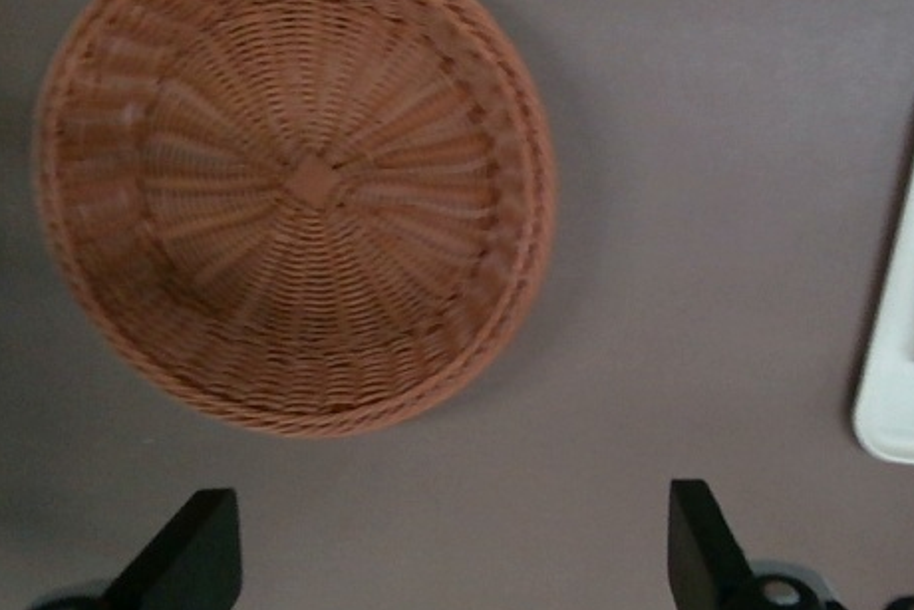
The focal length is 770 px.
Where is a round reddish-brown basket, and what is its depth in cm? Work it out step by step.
Position in the image: (295, 155)
Endpoints: (100, 325), (497, 27)
Size in pixels = sqrt((497 - 100)^2 + (325 - 27)^2) = 496 px
Actual size: about 28.8 cm
Distance from the camera = focal length * actual size / size in pixels = 770 * 28.8 / 496 = 44.7 cm
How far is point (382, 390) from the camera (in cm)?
46.4
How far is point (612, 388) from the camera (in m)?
0.51
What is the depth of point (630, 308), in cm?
50.3
